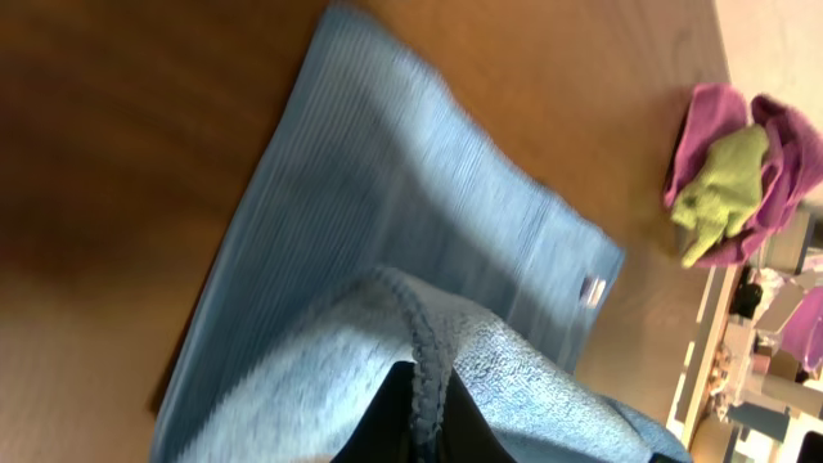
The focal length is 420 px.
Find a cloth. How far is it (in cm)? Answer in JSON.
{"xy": [718, 199], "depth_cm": 40.8}
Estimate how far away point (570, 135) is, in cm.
26.4
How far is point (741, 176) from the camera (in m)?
0.40
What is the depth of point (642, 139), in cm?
36.2
